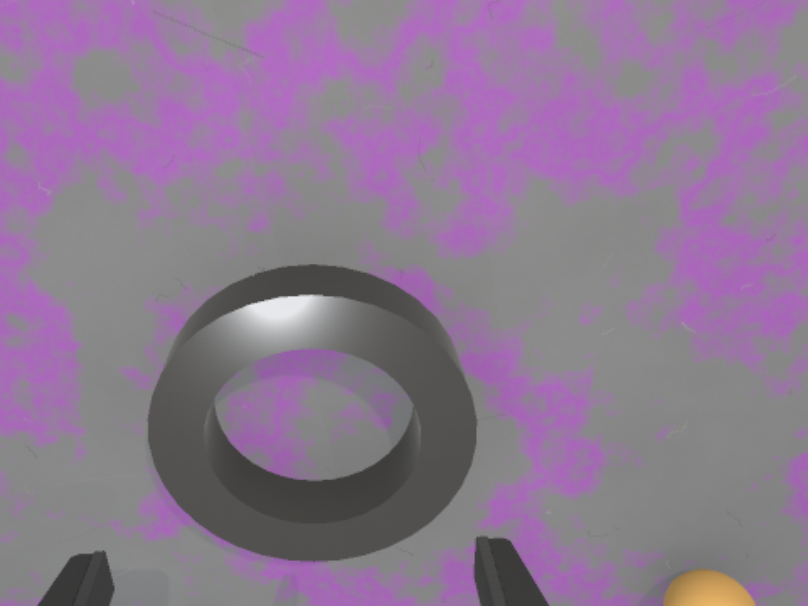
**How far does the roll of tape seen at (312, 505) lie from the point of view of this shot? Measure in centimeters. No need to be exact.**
27

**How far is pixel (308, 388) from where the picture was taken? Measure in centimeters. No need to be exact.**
26

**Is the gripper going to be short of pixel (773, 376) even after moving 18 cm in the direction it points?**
No.

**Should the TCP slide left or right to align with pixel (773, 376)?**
right

